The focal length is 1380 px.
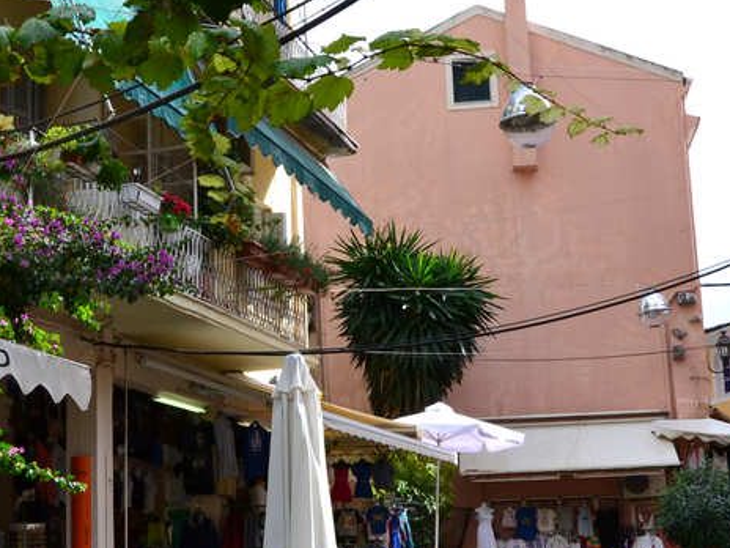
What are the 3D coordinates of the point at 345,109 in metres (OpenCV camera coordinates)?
(-0.43, -3.38, 28.75)

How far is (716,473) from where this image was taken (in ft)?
79.8

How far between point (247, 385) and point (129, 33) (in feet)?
51.4

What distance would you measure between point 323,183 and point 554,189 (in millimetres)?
12461

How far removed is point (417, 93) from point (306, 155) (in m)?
12.5

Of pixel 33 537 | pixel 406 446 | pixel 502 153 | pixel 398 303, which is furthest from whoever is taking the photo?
pixel 502 153

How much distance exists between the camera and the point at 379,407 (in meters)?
24.8

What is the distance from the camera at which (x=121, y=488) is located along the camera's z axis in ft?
54.7

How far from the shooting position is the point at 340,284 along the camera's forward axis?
91.3 feet

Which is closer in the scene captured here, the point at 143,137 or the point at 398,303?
the point at 143,137

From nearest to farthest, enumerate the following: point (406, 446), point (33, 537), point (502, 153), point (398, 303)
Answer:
point (33, 537)
point (406, 446)
point (398, 303)
point (502, 153)

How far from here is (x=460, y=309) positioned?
2464 centimetres

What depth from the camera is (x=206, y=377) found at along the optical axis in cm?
1879

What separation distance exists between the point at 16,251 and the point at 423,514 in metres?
12.2

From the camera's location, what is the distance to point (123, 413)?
17.0m

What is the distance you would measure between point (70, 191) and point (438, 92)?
17112 mm

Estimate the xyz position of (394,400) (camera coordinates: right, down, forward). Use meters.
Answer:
(0.50, 2.24, 24.57)

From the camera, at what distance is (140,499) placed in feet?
58.2

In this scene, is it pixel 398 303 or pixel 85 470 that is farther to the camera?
pixel 398 303

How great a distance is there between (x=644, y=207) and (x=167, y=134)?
14873 mm

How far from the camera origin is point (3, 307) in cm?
1131

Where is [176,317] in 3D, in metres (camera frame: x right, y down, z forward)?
(-2.20, 0.50, 16.02)

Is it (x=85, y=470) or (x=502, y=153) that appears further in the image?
(x=502, y=153)
